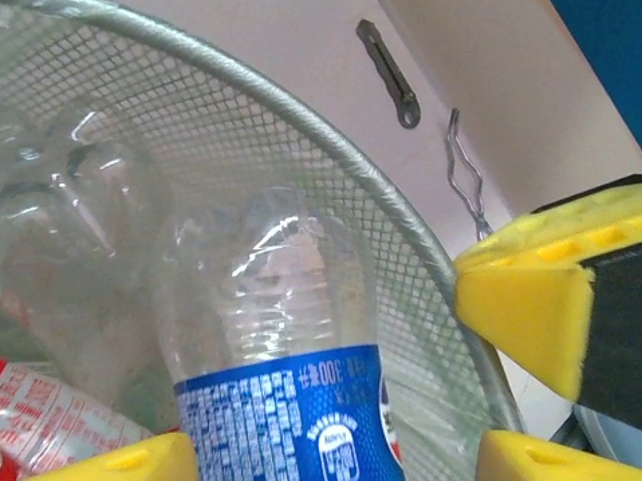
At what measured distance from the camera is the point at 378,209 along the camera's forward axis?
158mm

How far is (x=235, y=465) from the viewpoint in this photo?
0.12 m

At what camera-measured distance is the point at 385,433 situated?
13.6 centimetres

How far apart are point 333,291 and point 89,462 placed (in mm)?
80

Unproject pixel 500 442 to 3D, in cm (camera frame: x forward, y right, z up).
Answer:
(8.2, 2.9, -3.2)

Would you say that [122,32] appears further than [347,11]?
No

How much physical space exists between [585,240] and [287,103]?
87 millimetres

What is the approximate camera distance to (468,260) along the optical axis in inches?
5.96

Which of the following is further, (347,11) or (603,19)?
(347,11)

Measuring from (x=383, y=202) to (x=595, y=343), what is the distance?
6.7 cm

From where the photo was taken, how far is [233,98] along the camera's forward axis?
153 mm

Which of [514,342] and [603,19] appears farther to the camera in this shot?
[603,19]

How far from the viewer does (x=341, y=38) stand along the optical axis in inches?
22.71

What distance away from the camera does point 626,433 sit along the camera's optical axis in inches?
20.21

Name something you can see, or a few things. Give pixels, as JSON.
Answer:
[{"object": "clear blue-labelled bottle", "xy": [288, 445]}, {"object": "wire hook", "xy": [461, 184]}, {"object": "mesh wall", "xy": [165, 90]}]

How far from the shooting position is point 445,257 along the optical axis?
0.15 metres

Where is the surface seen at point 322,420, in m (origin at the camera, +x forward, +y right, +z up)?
(0.125, 0.000, -0.043)

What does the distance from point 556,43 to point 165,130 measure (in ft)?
1.76
